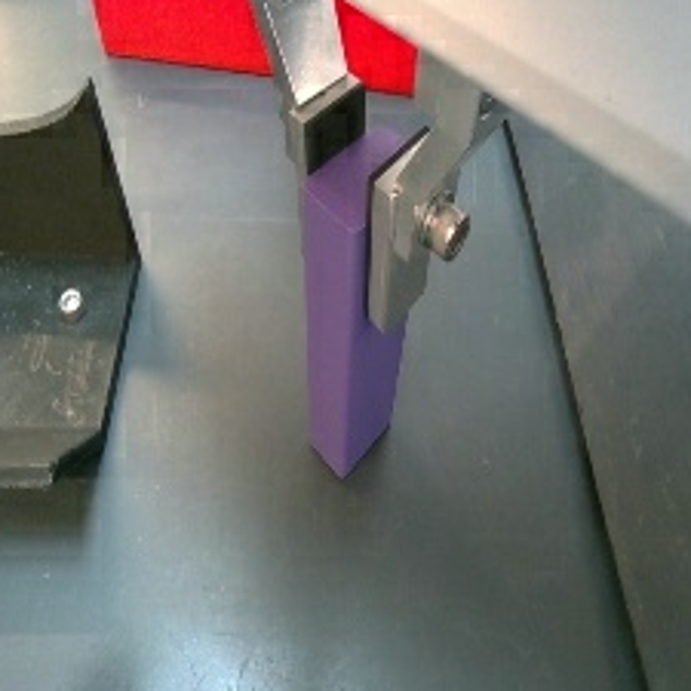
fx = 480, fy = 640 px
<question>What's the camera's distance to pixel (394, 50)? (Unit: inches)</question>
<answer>11.9 in.</answer>
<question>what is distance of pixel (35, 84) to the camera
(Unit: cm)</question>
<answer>29.4 cm.</answer>
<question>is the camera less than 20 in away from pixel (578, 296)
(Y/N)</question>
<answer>Y.</answer>
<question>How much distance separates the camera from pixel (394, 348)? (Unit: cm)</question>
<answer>18.4 cm.</answer>
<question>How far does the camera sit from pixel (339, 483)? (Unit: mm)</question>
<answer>199 mm.</answer>
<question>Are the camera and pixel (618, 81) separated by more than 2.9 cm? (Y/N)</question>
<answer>Y.</answer>
